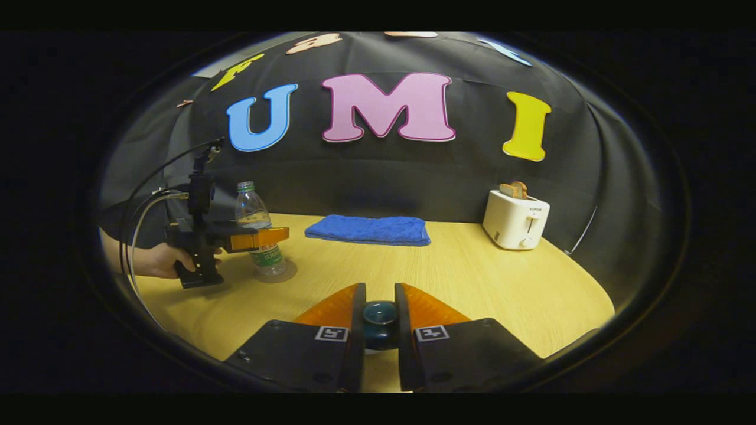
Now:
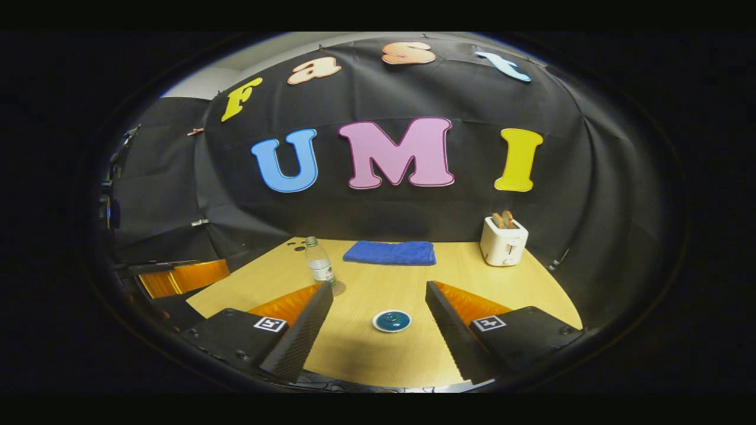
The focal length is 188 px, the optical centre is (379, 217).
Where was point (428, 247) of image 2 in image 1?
[419, 223]
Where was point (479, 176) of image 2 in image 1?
[484, 138]
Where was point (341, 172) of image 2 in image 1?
[317, 126]
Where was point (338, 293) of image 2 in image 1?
[284, 277]
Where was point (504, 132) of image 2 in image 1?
[511, 94]
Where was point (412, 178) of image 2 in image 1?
[403, 130]
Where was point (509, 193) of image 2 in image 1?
[519, 162]
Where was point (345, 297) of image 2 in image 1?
[293, 283]
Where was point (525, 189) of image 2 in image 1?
[537, 159]
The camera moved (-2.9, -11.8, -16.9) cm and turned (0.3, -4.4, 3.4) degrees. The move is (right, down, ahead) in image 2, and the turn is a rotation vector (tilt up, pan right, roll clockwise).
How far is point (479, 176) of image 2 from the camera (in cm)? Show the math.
In image 1: (484, 138)
Lens distortion: too large to triangulate
Depth ≈ 59.8 cm
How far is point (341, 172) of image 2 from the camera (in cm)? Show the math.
In image 1: (317, 126)
Lens distortion: too large to triangulate
Depth ≈ 69.7 cm
